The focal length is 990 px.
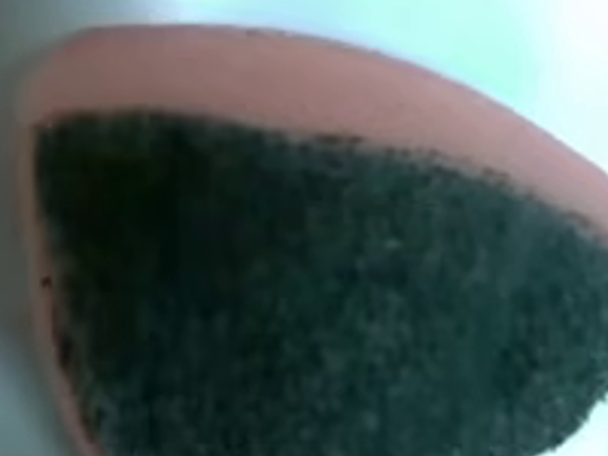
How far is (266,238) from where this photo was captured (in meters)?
0.074

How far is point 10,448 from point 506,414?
0.175 ft

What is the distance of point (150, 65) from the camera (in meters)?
0.096

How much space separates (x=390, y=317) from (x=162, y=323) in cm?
1.7

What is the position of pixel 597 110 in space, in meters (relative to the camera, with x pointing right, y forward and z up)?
(0.033, 0.114, 0.013)

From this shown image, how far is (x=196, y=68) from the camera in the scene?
9.6cm

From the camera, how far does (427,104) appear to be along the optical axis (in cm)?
10.5

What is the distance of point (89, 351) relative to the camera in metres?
0.078

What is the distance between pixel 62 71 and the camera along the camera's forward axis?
0.313ft

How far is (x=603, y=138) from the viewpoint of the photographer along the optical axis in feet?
0.377

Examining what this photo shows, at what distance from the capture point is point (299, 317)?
0.075 meters

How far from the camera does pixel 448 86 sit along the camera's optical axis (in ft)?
0.352

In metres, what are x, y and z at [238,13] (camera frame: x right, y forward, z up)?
(-0.007, 0.099, 0.021)

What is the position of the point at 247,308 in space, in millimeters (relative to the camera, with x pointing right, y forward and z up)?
(-4, 75, -6)
